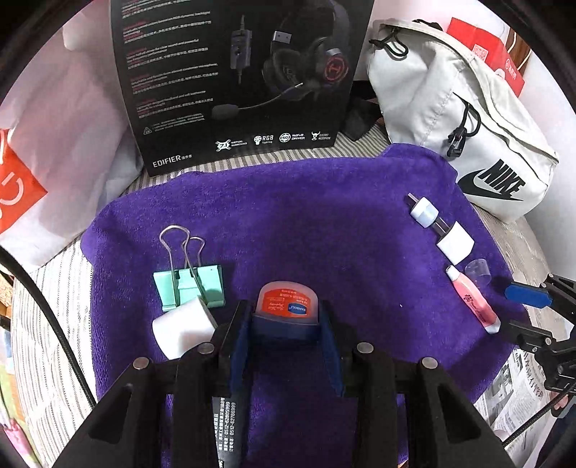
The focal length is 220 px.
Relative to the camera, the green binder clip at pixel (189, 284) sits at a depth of 11.9 centimetres.
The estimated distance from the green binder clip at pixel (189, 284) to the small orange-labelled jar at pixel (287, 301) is 5.7 centimetres.
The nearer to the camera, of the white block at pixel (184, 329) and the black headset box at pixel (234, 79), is the white block.
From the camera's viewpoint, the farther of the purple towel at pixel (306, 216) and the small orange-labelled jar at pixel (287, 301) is the purple towel.
